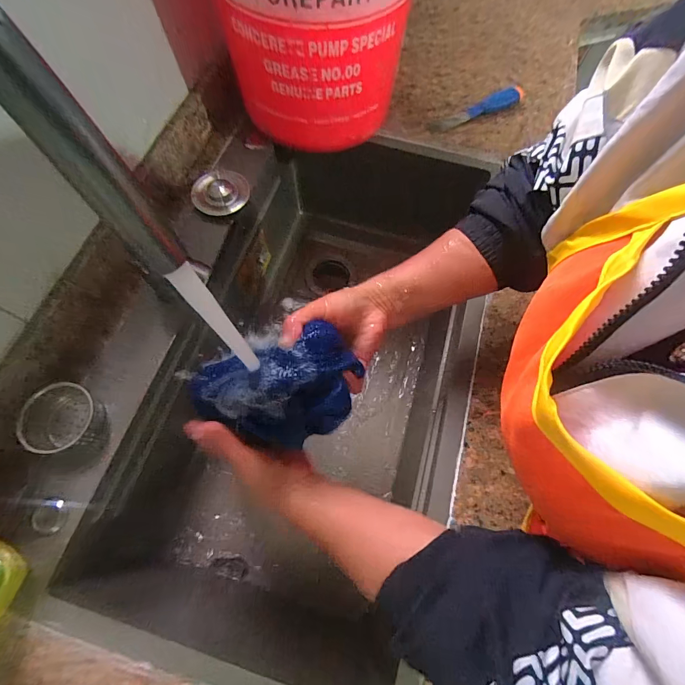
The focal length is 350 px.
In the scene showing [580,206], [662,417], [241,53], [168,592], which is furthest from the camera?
[241,53]

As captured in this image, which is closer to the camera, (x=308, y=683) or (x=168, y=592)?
(x=308, y=683)

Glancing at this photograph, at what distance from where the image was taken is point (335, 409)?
0.320 m

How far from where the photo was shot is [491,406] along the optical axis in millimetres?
425

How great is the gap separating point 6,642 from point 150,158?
56.0cm

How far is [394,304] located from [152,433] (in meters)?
0.347

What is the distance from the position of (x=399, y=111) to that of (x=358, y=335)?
18.95 inches

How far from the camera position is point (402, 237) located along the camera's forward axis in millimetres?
734

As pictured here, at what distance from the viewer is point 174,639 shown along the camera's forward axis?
1.116ft

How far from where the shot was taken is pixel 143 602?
385 mm

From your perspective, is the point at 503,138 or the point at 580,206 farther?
the point at 503,138

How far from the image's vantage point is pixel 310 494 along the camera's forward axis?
0.328m

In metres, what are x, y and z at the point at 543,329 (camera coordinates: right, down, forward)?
(0.130, -0.008, 0.227)

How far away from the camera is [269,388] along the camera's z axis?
0.990 feet

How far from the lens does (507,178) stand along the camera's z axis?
1.030 feet

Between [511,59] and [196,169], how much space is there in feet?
2.044

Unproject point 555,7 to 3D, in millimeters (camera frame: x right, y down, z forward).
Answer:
(451, -708, 745)

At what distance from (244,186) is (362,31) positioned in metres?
0.245

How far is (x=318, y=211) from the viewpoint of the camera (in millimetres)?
729

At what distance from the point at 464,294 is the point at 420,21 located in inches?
28.27

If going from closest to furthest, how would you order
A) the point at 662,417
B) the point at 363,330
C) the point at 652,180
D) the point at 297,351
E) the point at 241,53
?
the point at 662,417 → the point at 652,180 → the point at 297,351 → the point at 363,330 → the point at 241,53

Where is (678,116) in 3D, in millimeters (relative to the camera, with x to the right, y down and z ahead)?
(162, -109, 169)
